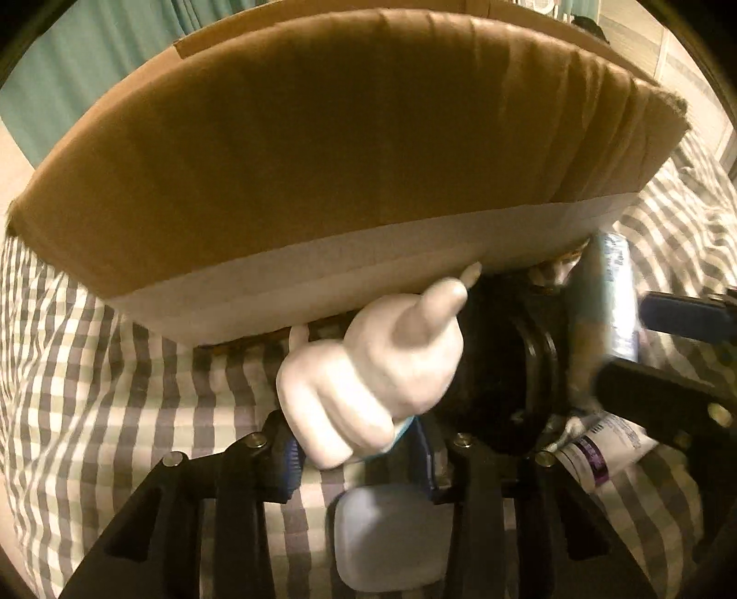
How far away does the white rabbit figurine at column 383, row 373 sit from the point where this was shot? 7.7 centimetres.
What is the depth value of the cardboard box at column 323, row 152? 3.7 centimetres.
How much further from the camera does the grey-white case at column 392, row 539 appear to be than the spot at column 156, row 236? 3.8 centimetres.
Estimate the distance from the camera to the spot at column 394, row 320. 8.0 centimetres.
